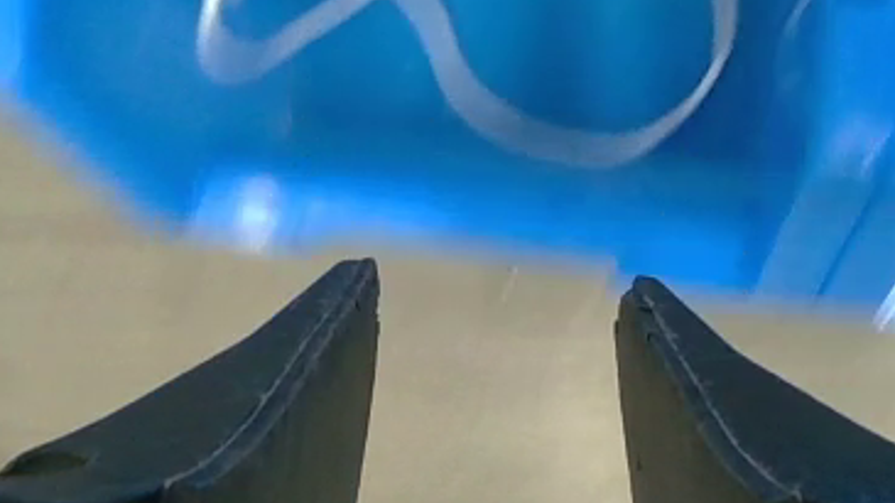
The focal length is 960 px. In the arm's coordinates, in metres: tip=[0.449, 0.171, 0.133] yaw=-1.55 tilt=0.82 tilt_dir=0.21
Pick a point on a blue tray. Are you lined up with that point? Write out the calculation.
Blue tray: at (810, 182)
Spot straight below the gripper: (551, 243)
Gap right in the image: about 0.047 m
Gap up in the image: about 0.017 m
Image right, in the arm's axes = (cos(yaw), sin(yaw)) = (cos(-1.55), sin(-1.55)) = (0.021, -1.000)
Image up, in the arm's axes = (-sin(yaw), cos(yaw)) = (1.000, 0.021)
Move = gap right * image right + gap up * image up = 0.047 * (0.021, -1.000) + 0.017 * (1.000, 0.021) = (0.018, -0.047) m
Target = tip + move = (0.449, 0.171) + (0.018, -0.047) = (0.467, 0.124) m
Distance to move = sqrt(0.018^2 + (-0.047)^2) = 0.050 m
Lined up (within 0.02 m)? 0.050 >= 0.02, so no
